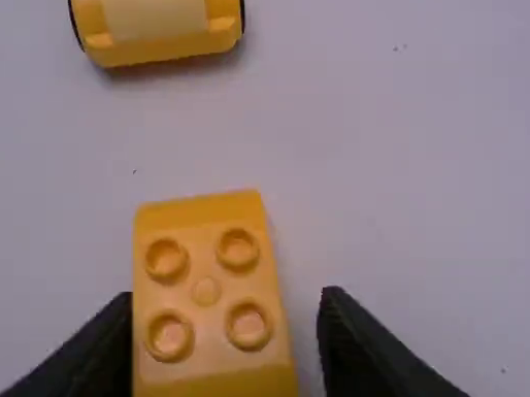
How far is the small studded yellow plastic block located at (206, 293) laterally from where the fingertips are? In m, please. left 0.005
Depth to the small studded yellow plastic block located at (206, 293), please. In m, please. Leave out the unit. 0.084
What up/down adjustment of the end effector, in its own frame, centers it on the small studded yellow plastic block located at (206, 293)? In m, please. up 0.012
